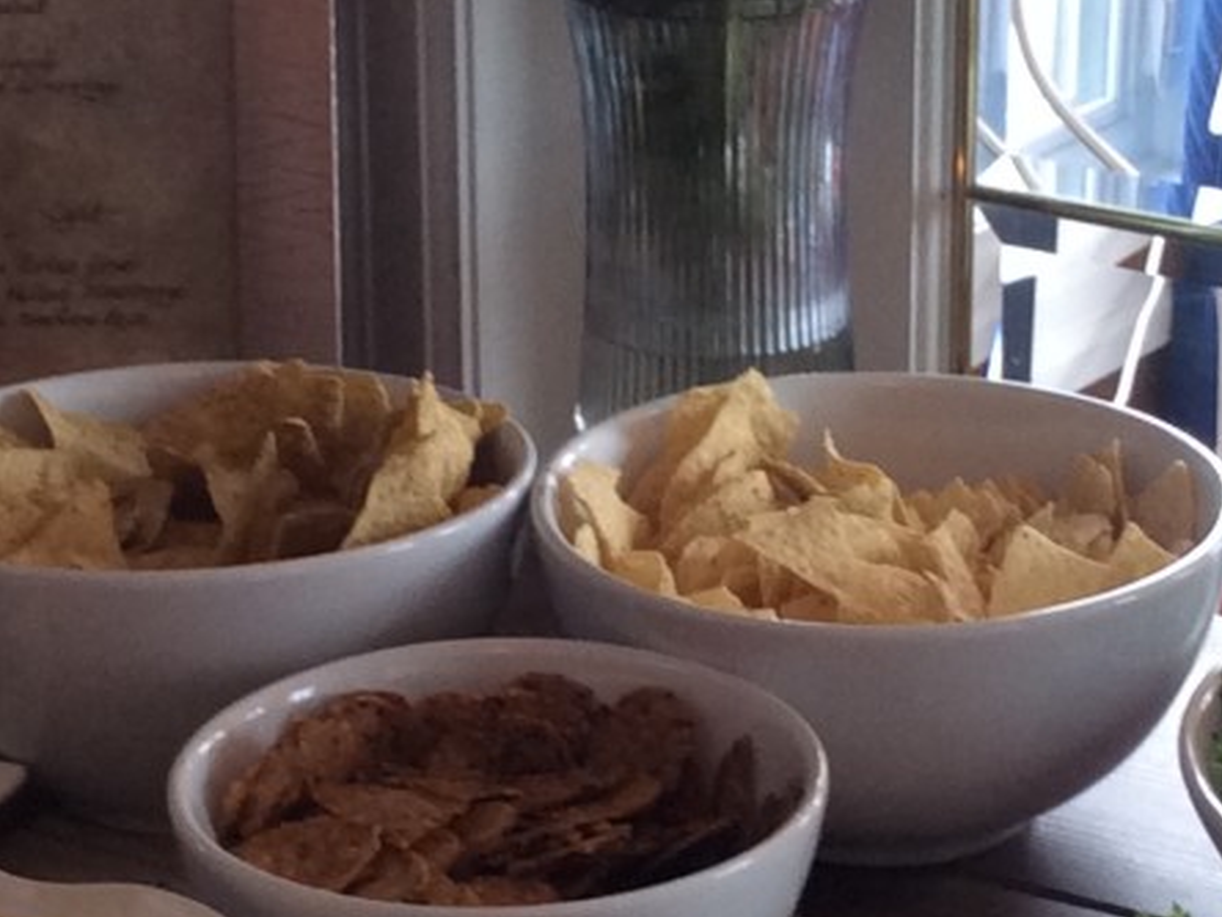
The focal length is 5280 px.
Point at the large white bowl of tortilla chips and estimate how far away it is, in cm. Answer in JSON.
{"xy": [901, 579], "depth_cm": 146.5}
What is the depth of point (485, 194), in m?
1.812
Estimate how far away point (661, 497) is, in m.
1.525
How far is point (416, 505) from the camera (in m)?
1.513
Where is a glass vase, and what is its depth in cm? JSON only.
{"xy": [714, 174], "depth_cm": 161.4}
